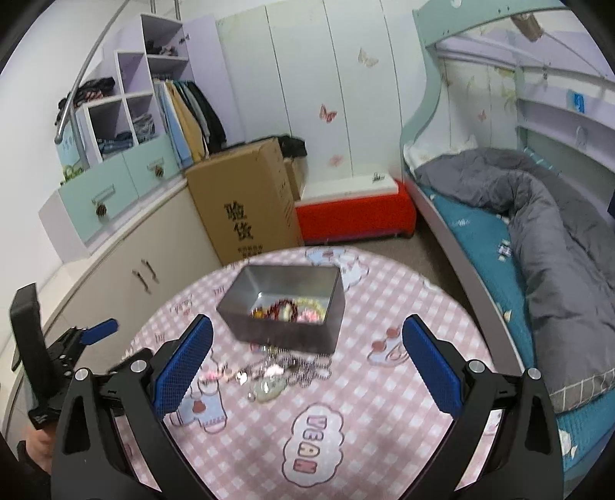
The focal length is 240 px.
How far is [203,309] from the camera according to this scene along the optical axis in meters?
0.380

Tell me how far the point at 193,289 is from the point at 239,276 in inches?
6.78

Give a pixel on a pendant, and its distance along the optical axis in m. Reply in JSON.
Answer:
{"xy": [281, 373], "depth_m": 0.258}

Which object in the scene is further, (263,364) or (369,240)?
(369,240)

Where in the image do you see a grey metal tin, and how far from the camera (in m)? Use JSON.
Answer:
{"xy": [285, 308], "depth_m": 0.336}

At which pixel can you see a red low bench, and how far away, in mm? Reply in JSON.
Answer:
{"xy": [354, 215], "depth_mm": 1487}

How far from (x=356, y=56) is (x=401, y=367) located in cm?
172.5

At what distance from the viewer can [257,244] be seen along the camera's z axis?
1.252 metres

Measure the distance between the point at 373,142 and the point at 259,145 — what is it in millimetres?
901

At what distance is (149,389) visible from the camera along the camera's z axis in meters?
0.056

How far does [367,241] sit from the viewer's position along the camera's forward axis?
1650 mm

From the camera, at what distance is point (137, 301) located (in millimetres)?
725

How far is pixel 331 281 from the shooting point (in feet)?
1.046

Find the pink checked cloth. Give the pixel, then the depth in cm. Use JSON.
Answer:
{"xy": [384, 423], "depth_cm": 18.3}

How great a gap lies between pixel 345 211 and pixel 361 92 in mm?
846

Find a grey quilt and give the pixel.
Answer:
[557,231]

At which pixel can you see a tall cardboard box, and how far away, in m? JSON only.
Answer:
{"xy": [246, 200], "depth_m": 1.104}

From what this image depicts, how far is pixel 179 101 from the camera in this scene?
1018 millimetres

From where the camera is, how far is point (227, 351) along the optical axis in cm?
29.9

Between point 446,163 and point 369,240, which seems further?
point 369,240

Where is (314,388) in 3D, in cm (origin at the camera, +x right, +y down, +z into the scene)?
(0.9, 15.5, 23.6)

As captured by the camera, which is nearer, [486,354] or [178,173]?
[486,354]

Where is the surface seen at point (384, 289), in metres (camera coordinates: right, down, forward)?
(0.114, 0.056, 0.334)
